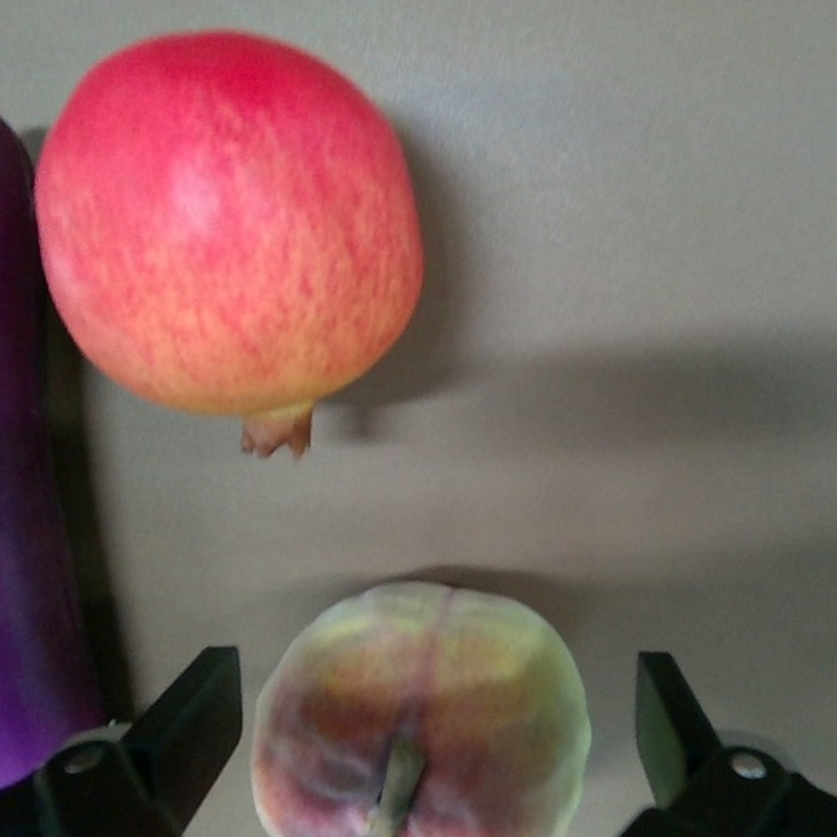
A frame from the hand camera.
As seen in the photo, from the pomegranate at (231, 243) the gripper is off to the right.
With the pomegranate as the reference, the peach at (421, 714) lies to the right in the picture.
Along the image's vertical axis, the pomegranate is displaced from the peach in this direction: up.
